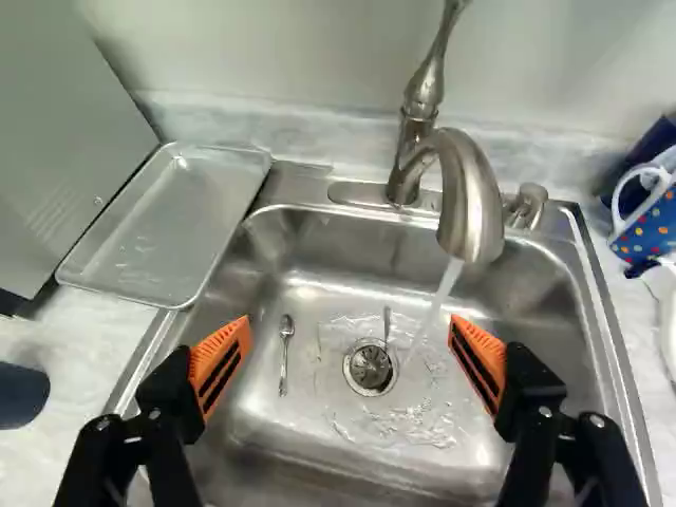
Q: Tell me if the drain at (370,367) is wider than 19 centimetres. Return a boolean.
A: False
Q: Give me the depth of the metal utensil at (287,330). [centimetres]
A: 53.6 centimetres.
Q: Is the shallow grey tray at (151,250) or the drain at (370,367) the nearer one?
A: The shallow grey tray.
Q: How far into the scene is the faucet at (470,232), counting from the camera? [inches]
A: 7.5 inches.
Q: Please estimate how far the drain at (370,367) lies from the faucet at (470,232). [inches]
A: 16.0 inches.
